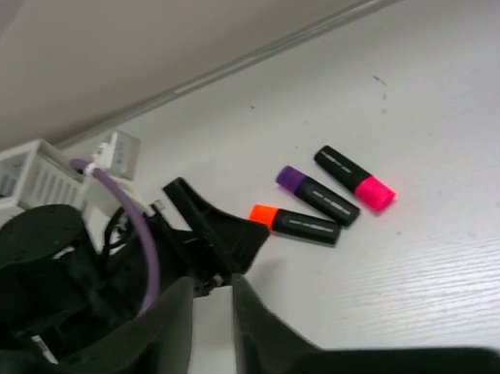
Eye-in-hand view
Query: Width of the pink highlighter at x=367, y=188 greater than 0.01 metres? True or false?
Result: True
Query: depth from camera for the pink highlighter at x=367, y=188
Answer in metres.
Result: 0.391 metres
